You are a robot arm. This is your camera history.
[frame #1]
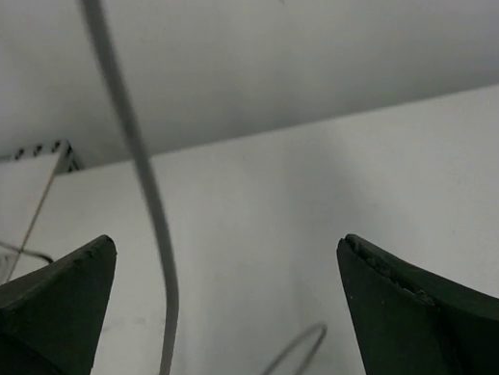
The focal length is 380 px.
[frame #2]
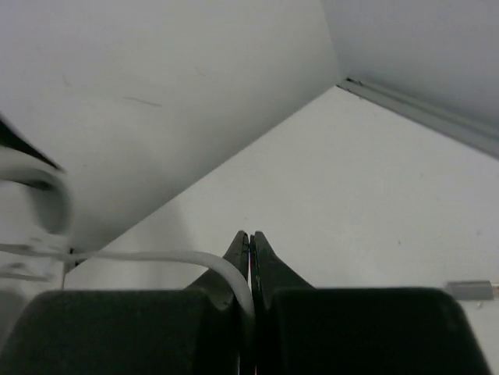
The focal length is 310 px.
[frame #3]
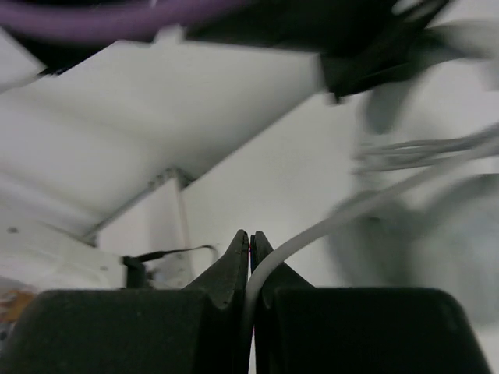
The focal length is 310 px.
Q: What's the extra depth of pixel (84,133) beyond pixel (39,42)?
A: 50.4cm
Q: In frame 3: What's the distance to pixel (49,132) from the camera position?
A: 62.2cm
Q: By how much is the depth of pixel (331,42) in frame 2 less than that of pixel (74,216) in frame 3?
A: 11.4cm
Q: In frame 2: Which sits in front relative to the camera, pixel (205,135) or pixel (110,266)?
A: pixel (110,266)
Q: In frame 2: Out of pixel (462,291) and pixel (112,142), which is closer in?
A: pixel (462,291)
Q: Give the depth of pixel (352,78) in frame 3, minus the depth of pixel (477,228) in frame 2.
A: -13.5cm
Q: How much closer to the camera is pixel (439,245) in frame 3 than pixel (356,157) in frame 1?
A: 9.4cm
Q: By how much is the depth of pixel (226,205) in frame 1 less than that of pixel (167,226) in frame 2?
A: 16.9cm
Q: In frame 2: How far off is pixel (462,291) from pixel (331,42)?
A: 58.7cm
